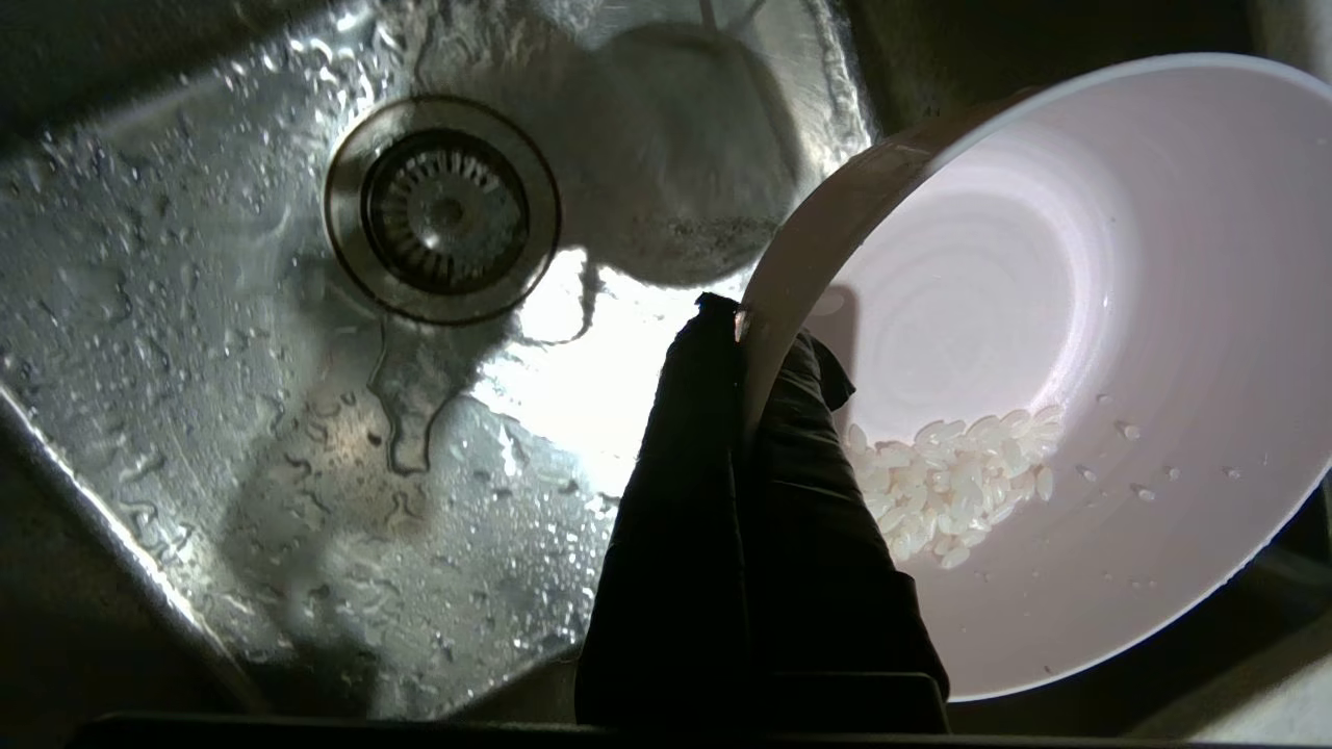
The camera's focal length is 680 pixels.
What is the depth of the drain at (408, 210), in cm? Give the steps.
True span ≈ 11.9 cm
Edges: (325, 210), (558, 210)
Span in the image = 558 - 325 = 233 px
Depth = focal length · true span / span in the image = 680 · 11.9 / 233 = 34.7 cm
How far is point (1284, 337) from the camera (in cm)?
14.0
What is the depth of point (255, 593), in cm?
38.9
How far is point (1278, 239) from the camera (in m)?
0.133
